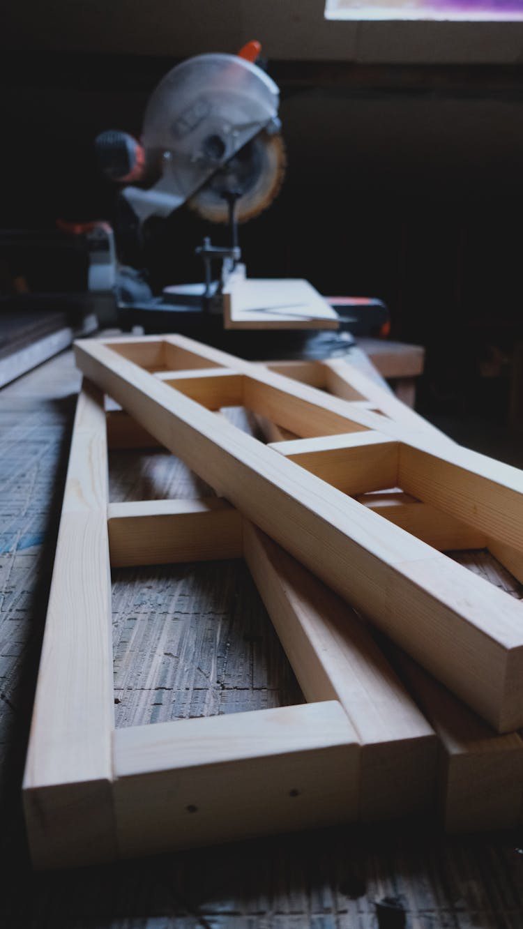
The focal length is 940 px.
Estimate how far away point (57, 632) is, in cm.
68.3
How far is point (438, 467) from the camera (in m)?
0.84
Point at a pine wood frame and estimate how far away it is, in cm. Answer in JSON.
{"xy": [217, 753], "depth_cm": 60.2}
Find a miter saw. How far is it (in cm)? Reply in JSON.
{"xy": [215, 184], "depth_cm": 172.1}
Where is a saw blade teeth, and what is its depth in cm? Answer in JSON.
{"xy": [251, 196], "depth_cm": 177.3}
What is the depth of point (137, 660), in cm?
72.3
